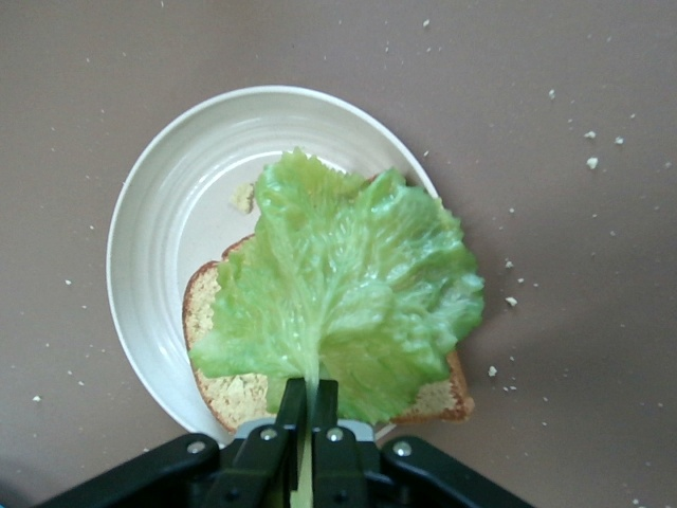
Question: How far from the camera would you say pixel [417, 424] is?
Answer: approx. 0.228 metres

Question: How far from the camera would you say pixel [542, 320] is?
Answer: approx. 0.206 metres

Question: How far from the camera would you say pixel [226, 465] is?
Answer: approx. 0.109 metres

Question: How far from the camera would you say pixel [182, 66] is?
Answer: approx. 0.253 metres

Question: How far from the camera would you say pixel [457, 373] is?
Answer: approx. 0.184 metres

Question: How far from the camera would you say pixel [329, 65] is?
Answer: approx. 0.228 metres

